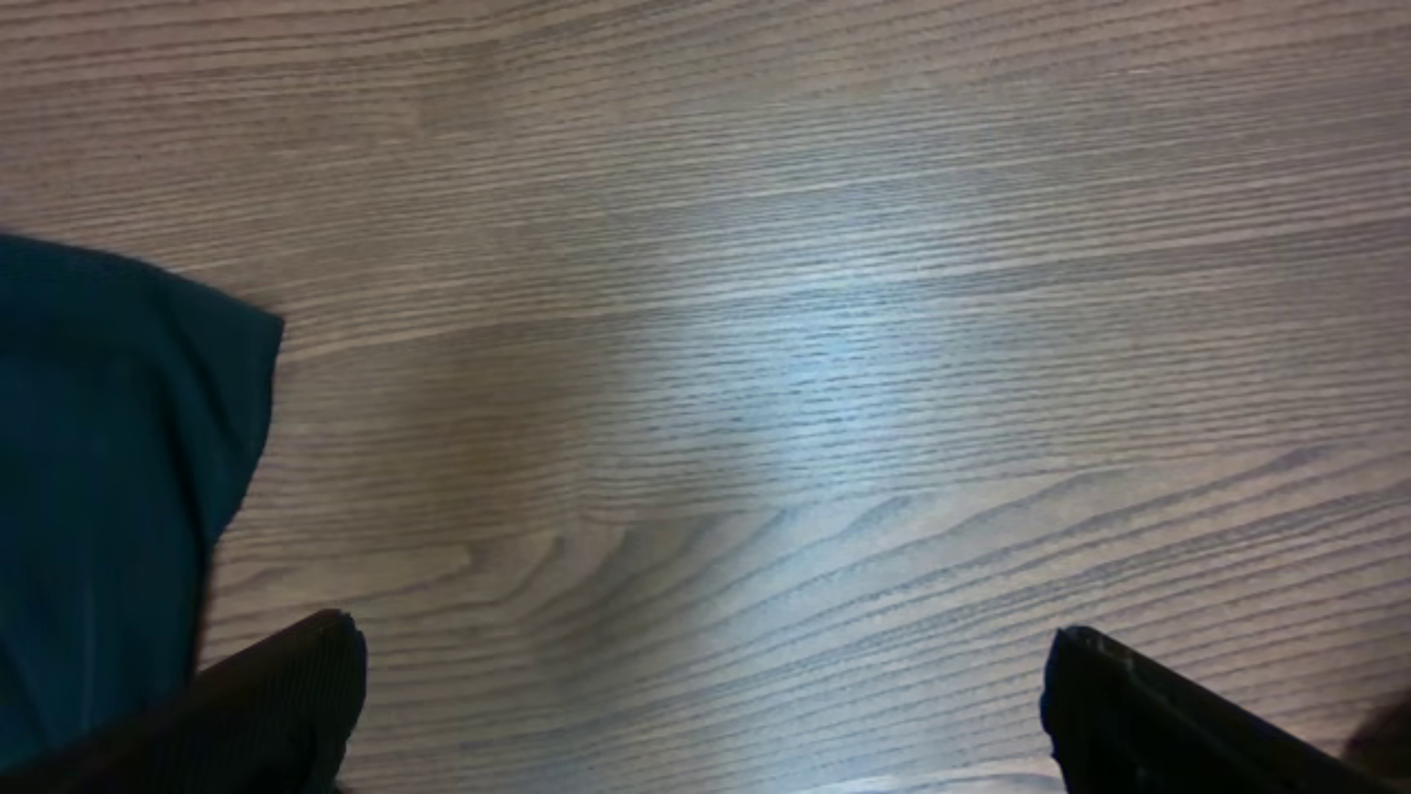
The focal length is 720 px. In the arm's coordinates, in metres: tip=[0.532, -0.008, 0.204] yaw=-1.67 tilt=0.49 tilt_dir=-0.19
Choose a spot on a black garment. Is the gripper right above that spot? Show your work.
Black garment: pixel (135, 351)
Going straight down, the gripper lands at: (681, 493)
Error right in the image ≈ -0.219 m
Error up in the image ≈ 0.056 m
Image right, in the arm's axes = (cos(yaw), sin(yaw)) = (cos(-1.67), sin(-1.67)) = (-0.099, -0.995)
Image up, in the arm's axes = (-sin(yaw), cos(yaw)) = (0.995, -0.099)
Move = error right * image right + error up * image up = -0.219 * (-0.099, -0.995) + 0.056 * (0.995, -0.099) = (0.077, 0.212) m
New position = tip + move = (0.532, -0.008) + (0.077, 0.212) = (0.609, 0.204) m
Distance to move = sqrt(0.077^2 + 0.212^2) = 0.226 m
Lined up (within 0.02 m)? 0.226 >= 0.02, so no
